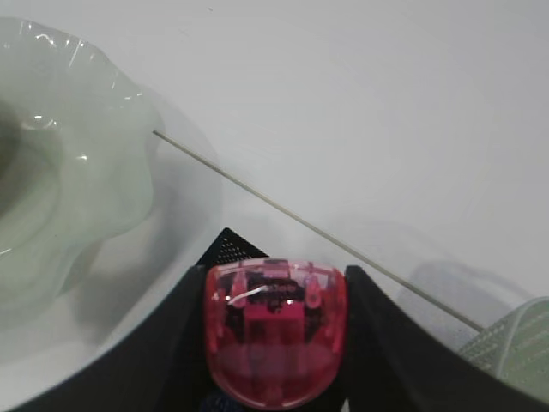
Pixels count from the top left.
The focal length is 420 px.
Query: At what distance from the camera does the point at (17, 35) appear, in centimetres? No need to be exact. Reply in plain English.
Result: The point at (17, 35) is at a depth of 28 cm.
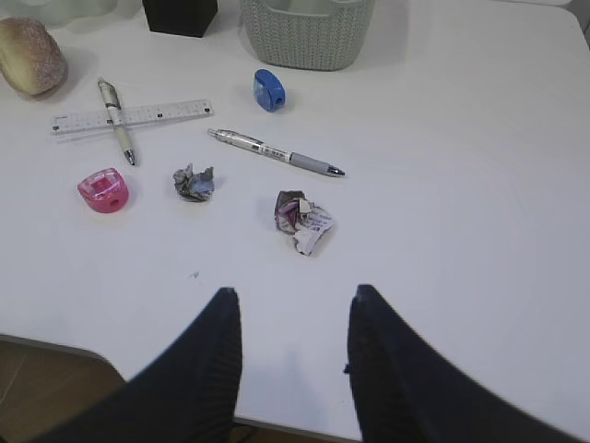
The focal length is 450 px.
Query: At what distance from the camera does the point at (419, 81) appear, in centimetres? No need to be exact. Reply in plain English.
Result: The point at (419, 81) is at a depth of 53 cm.
